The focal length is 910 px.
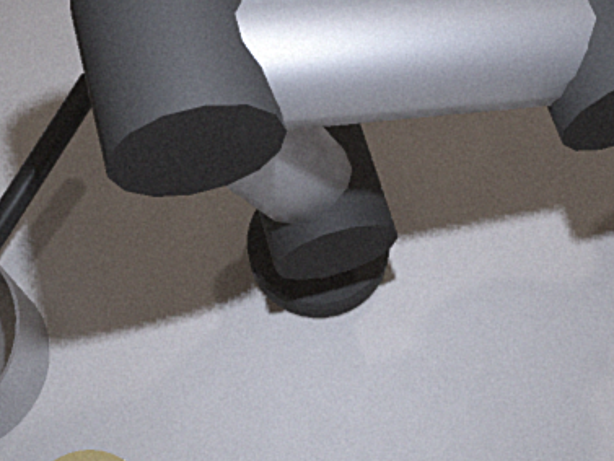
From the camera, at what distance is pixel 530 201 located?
33.80 inches

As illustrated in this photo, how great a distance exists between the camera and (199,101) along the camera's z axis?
445 mm

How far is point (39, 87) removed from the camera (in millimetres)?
910

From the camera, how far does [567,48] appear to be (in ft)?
1.741

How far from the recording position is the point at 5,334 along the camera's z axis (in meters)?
0.814

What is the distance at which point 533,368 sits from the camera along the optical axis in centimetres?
80.0

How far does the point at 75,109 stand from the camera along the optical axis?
76.5 cm

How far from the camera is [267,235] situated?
696mm

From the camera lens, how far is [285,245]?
0.669m
